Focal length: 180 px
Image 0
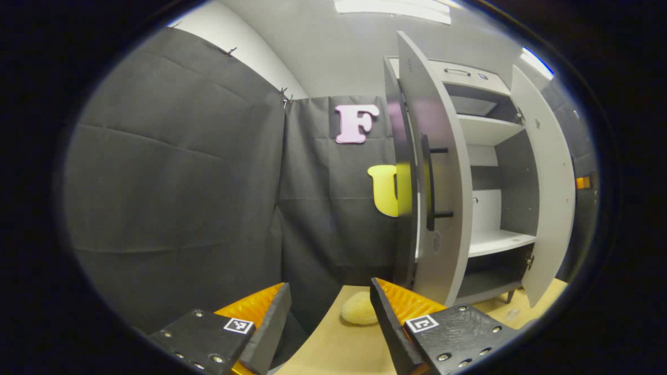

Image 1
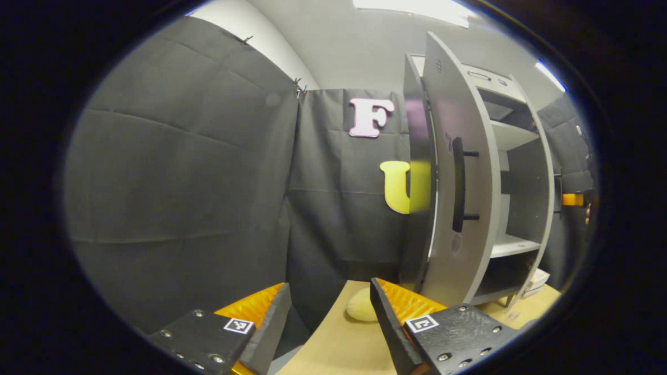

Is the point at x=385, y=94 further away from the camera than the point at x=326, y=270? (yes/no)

yes

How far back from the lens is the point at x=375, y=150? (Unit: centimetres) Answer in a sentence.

The depth is 105.1 centimetres.

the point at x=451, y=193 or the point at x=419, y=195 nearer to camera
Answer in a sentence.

The point at x=451, y=193 is closer to the camera.

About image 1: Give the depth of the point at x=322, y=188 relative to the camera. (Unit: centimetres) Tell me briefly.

Around 102.0 centimetres.

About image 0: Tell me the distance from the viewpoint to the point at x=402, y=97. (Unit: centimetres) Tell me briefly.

Roughly 48.0 centimetres.

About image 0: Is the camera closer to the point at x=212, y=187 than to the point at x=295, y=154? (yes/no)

yes

